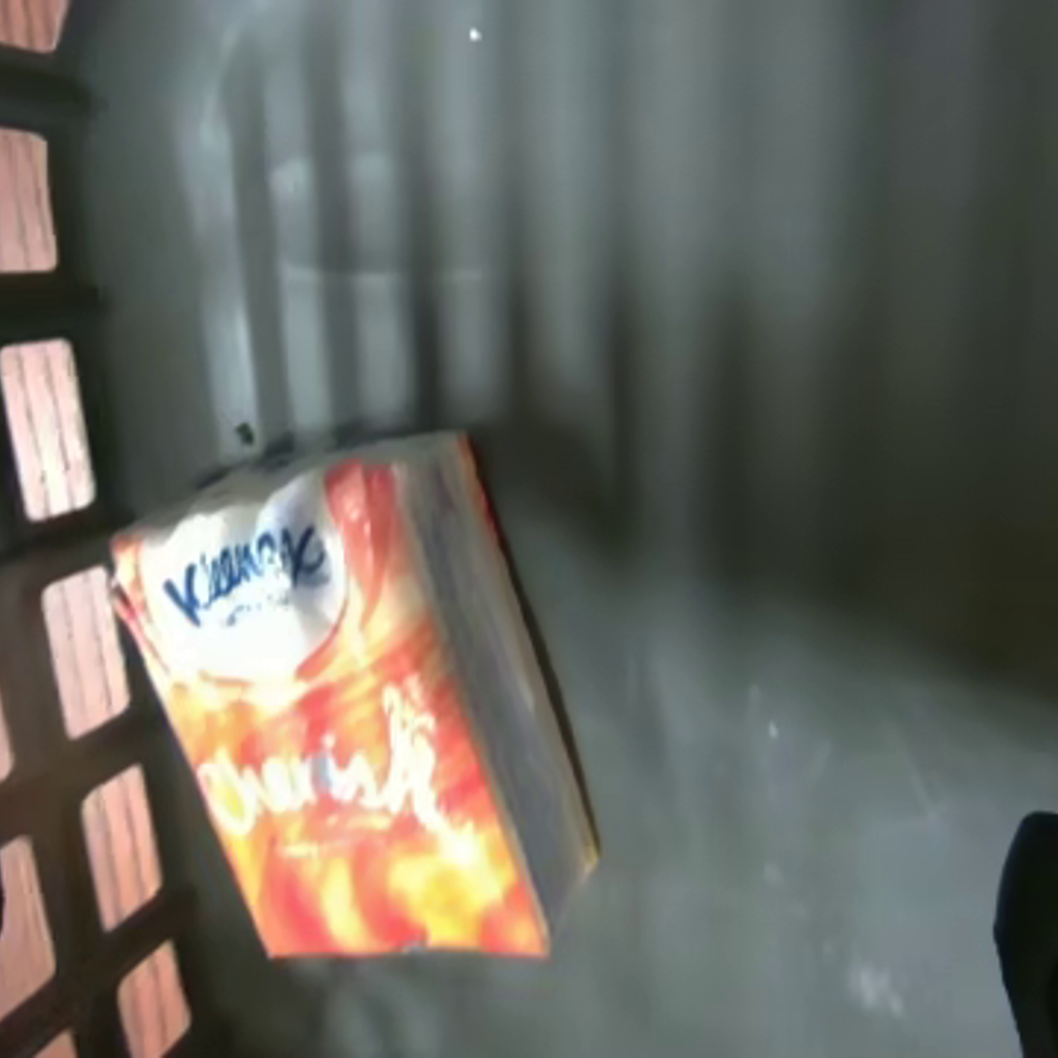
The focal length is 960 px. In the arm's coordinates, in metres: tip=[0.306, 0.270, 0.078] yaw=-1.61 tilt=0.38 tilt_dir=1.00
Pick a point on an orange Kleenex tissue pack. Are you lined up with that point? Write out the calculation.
Orange Kleenex tissue pack: pixel (362, 706)
Where the gripper would land: (603, 652)
Gap right in the picture ≈ -0.026 m
Gap up in the picture ≈ 0.001 m
Picture right, in the arm's axes = (cos(yaw), sin(yaw)) = (cos(-1.61), sin(-1.61)) = (-0.039, -0.999)
Picture up, in the arm's axes = (-sin(yaw), cos(yaw)) = (0.999, -0.039)
Move = gap right × picture right + gap up × picture up = -0.026 × (-0.039, -0.999) + 0.001 × (0.999, -0.039) = (0.002, 0.026) m
New position = tip + move = (0.306, 0.270) + (0.002, 0.026) = (0.308, 0.296) m
Length of the move = √(0.002² + 0.026²) = 0.026 m
Lined up (within 0.02 m)? 0.026 ≥ 0.02, so no
